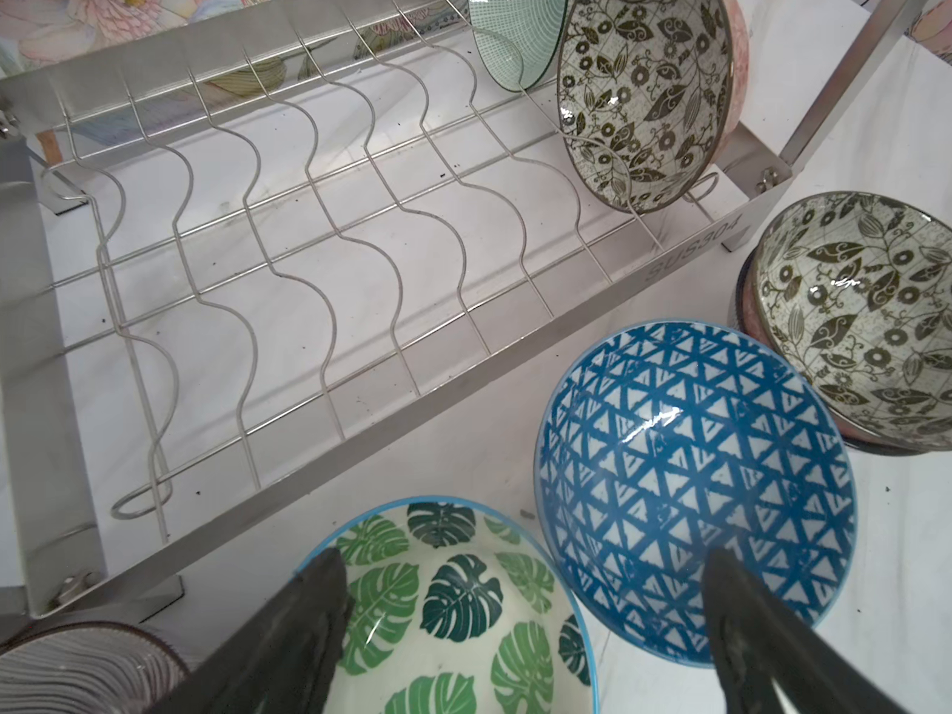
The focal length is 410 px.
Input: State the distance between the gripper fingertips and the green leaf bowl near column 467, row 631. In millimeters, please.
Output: 117 mm.
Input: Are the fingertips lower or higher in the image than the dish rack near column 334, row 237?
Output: In the image, the fingertips appear lower than the dish rack near column 334, row 237.
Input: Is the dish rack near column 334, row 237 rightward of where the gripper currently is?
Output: no
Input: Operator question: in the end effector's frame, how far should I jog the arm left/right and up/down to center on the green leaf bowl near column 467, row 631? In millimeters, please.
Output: Move the gripper 24 mm left and 104 mm down.
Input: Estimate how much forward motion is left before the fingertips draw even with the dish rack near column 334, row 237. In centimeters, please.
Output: 20.8 cm more.
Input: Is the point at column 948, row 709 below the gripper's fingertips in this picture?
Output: Yes.
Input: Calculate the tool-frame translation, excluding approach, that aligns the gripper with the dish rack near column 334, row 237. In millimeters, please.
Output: Aligning the claw with the dish rack near column 334, row 237 in the gripper's frame takes 121 mm left and 24 mm up.
